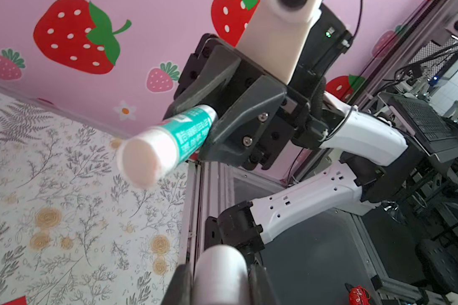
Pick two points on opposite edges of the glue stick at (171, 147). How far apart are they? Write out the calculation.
Physical size ≈ 1.8 cm
Edges: (156, 126), (182, 161)
Size in pixels = √((182 - 156)² + (161 - 126)²) = 44 px
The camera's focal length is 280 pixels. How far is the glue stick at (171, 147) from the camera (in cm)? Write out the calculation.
Depth = focal length · physical size / size in pixels = 280 · 1.8 / 44 = 11.5 cm
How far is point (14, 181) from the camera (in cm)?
49.4
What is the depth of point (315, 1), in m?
0.177
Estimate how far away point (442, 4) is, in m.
0.589
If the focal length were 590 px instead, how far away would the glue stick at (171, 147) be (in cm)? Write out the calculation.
Depth = focal length · physical size / size in pixels = 590 · 1.8 / 44 = 24.1 cm
